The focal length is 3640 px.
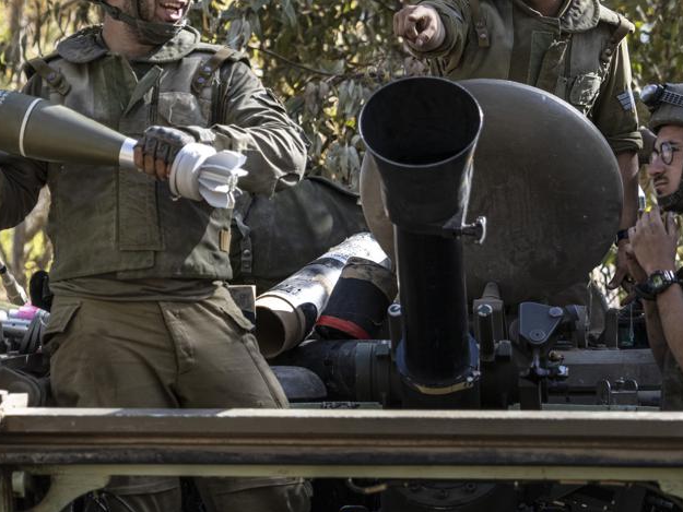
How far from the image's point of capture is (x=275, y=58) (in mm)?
22323

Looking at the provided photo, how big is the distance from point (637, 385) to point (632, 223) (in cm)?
123

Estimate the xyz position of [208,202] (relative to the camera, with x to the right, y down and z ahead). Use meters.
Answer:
(-0.36, -0.15, 9.96)

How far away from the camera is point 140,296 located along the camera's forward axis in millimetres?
10672

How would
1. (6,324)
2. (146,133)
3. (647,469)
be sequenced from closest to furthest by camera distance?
1. (647,469)
2. (146,133)
3. (6,324)

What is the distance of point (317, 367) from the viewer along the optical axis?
1200cm

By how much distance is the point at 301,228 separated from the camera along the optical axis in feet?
45.8

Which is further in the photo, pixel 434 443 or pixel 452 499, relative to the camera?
pixel 452 499

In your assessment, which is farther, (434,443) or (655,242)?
(655,242)

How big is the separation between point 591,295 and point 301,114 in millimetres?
7657

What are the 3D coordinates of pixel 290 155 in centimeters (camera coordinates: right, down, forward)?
(-16, -30, 1104)

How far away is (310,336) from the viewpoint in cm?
1245

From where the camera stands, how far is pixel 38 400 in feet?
35.8

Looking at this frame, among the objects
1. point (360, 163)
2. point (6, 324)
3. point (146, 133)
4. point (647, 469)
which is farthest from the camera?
point (360, 163)

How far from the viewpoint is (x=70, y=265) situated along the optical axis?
10.8m

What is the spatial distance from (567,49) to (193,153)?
10.5 feet

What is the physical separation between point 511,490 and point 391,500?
35 centimetres

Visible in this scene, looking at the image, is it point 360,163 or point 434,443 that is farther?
point 360,163

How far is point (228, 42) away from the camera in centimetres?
2086

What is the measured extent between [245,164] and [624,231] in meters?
2.02

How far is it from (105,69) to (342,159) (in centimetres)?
871

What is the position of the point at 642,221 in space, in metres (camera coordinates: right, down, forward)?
(0.88, -0.10, 10.62)

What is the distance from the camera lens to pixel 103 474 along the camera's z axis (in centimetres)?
877
